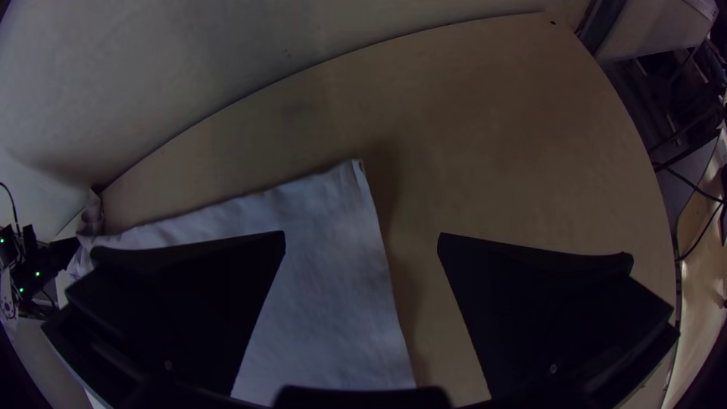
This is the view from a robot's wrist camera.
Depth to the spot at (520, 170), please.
Approximately 0.162 meters
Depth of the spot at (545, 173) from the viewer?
Approximately 0.157 meters
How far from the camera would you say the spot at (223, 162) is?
Approximately 0.212 meters
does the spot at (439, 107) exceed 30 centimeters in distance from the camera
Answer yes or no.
No
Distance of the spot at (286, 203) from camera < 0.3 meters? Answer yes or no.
Yes
